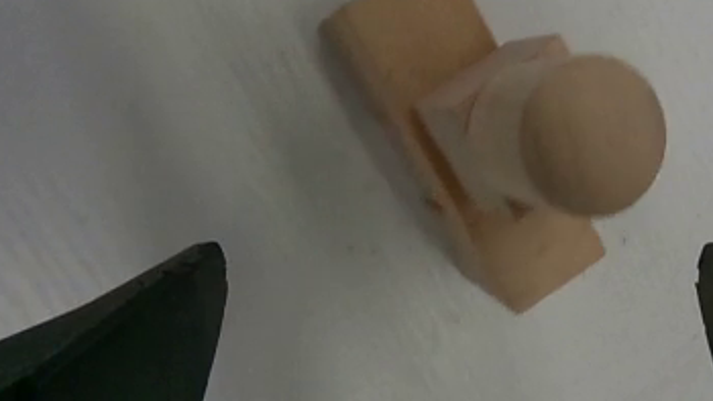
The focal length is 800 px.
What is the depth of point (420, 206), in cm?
23.2
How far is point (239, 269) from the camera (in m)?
0.217
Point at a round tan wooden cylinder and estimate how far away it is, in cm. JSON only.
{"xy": [567, 131], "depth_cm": 13.3}
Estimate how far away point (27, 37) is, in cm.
20.0
